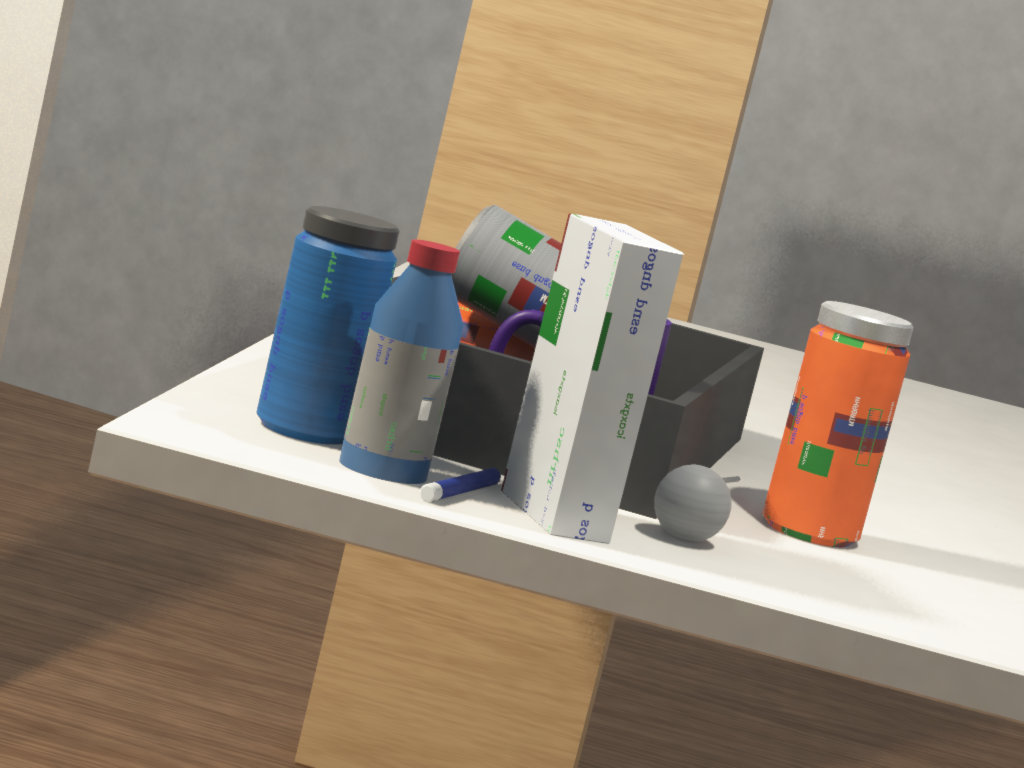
Relative to the camera, the pen at (460, 484) sits at a depth of 1.48 m.
Between point (45, 737) and the bottle at (406, 370), the one more in the foreground is the bottle at (406, 370).
The z-distance from the camera to the box at (590, 377) is 1.43 m.
In this image, the depth of the ball at (692, 503) is roughly 1.49 m.
